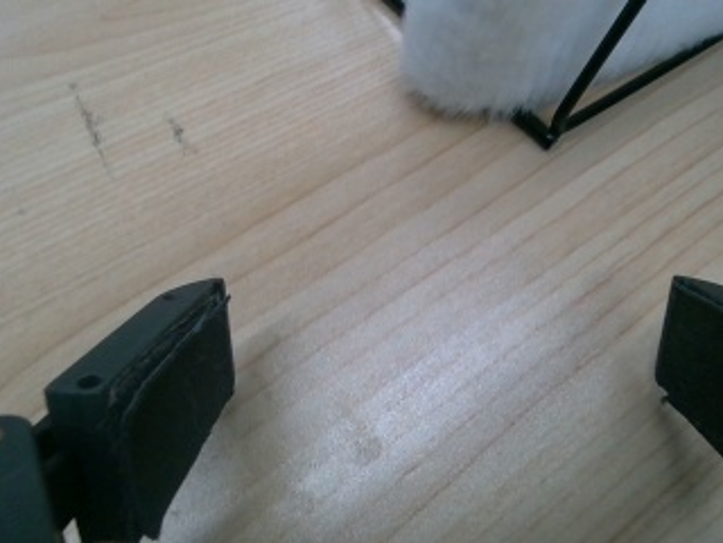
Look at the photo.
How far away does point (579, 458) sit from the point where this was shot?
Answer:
about 0.097 metres
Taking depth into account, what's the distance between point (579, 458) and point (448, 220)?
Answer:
about 0.062 metres
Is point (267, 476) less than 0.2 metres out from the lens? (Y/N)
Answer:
Y
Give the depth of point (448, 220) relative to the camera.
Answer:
about 0.125 metres
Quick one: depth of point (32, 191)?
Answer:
about 0.141 metres
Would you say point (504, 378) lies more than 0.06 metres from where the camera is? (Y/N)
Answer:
Y
